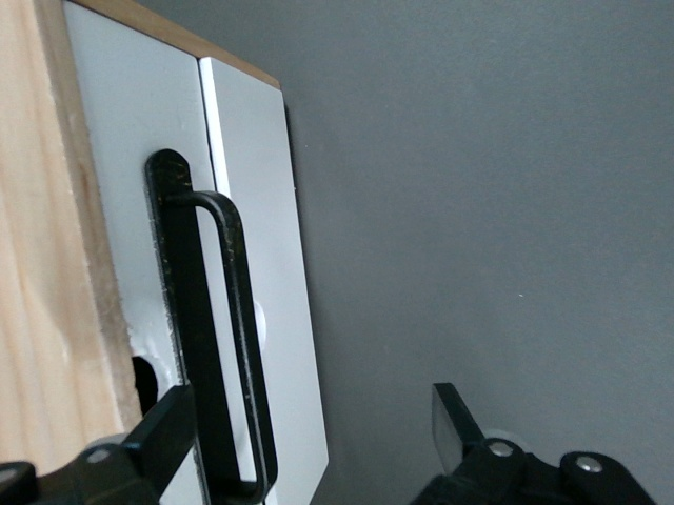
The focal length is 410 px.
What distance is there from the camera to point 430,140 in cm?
30.9

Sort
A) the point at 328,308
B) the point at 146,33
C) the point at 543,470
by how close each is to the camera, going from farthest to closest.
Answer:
the point at 328,308
the point at 146,33
the point at 543,470

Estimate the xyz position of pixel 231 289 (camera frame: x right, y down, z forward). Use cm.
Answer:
(-5.1, 1.5, 18.9)

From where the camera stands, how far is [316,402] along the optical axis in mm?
353

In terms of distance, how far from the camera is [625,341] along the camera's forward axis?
11.71 inches

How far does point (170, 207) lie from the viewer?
189mm

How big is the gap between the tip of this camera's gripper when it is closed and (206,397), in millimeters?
76

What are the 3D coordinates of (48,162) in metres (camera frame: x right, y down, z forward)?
(-0.104, -0.034, 0.145)

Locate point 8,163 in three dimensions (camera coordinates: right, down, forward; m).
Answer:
(-0.122, -0.034, 0.149)

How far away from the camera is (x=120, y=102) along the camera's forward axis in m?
0.168

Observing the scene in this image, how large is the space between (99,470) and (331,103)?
289 mm

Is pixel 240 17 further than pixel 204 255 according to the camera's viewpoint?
Yes

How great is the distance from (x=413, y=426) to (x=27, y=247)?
1.024 ft

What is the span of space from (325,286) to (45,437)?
0.220m

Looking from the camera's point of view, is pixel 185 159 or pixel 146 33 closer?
pixel 146 33

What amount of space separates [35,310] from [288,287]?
6.70 inches

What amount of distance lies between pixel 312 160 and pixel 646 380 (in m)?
0.304

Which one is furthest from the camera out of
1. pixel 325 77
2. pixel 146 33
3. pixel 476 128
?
pixel 325 77

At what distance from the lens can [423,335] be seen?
338 millimetres

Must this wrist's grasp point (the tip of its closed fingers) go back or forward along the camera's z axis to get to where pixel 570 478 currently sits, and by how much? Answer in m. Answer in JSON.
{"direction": "back", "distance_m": 0.071}

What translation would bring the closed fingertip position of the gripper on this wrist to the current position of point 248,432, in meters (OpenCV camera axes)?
(-0.040, 0.035, 0.059)

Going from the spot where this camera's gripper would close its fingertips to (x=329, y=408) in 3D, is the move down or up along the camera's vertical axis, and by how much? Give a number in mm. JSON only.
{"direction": "down", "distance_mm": 78}

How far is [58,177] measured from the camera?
0.477 ft

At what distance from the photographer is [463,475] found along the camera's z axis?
0.090 metres

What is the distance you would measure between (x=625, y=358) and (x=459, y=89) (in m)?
0.233

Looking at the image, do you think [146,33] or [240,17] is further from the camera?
[240,17]

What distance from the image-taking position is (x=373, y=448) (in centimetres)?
37.0
